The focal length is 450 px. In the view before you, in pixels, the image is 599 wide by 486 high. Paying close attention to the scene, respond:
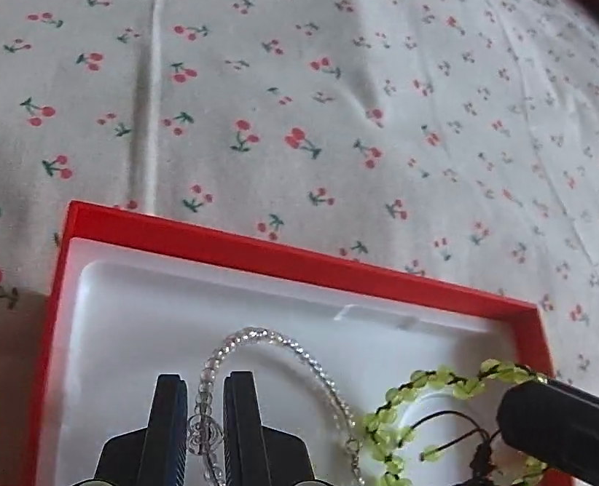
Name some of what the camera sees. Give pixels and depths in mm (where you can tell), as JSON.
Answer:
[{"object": "red box", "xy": [285, 255], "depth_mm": 158}, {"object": "clear bead bracelet", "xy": [285, 350]}]

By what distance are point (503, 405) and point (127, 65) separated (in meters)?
0.213

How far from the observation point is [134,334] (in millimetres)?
141

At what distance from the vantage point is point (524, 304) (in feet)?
0.656

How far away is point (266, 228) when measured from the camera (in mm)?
226

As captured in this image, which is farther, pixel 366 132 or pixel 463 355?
pixel 366 132

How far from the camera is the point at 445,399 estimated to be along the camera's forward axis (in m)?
0.180

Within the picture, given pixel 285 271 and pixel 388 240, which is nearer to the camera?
pixel 285 271

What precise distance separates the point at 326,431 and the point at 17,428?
0.095 m

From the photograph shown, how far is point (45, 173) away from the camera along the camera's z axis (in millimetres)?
186

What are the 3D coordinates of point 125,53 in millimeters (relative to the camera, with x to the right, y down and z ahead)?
(-82, -93, 239)

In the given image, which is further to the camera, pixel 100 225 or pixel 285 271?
pixel 285 271

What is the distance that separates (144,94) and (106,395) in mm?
150

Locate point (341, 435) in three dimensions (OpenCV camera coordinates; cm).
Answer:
(1.4, 5.9, 15.7)

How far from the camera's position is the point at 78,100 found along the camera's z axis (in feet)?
0.697

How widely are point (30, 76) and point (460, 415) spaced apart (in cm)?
22.5

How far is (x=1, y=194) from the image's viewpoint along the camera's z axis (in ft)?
0.572

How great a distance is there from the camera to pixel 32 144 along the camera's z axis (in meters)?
0.190
